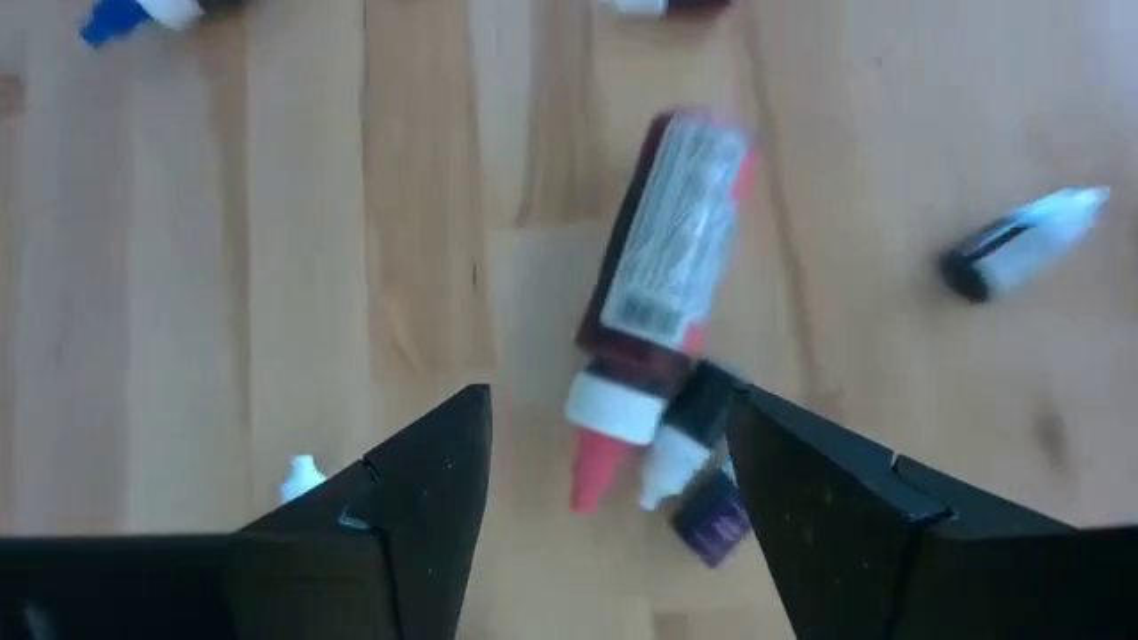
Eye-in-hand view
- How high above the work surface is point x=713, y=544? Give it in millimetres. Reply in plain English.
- Its height is 18 mm.
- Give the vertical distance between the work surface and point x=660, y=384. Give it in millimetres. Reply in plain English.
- Its height is 28 mm.
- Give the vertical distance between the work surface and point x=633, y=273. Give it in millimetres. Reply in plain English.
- Its height is 33 mm.
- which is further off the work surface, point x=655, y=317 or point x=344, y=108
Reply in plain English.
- It's point x=655, y=317.
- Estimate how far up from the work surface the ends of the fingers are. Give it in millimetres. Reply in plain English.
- The drop is 81 mm.
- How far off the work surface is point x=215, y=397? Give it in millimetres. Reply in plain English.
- Its height is 0 mm.
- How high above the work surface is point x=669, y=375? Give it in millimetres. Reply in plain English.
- Its height is 28 mm.
